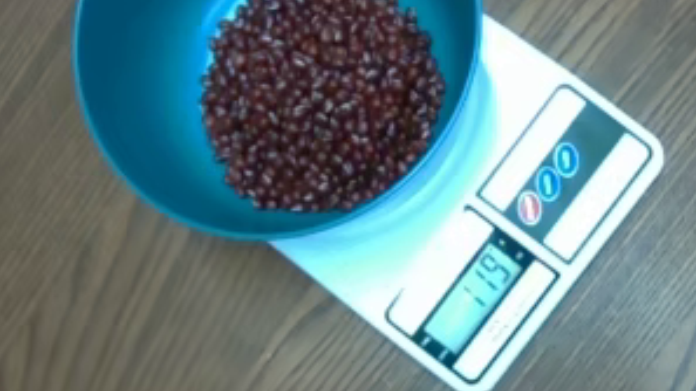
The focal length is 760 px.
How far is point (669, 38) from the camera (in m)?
0.374
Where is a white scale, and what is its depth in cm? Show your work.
Position in the image: (455, 265)
Edges: (376, 326), (573, 75)
Size in pixels = √((573 - 376)² + (326 - 75)²) = 319 px
Real size ≈ 15.1 cm
Depth = focal length · real size / size in pixels = 760 · 15.1 / 319 = 36.0 cm
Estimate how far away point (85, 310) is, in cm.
41.1
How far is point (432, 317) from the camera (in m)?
0.365
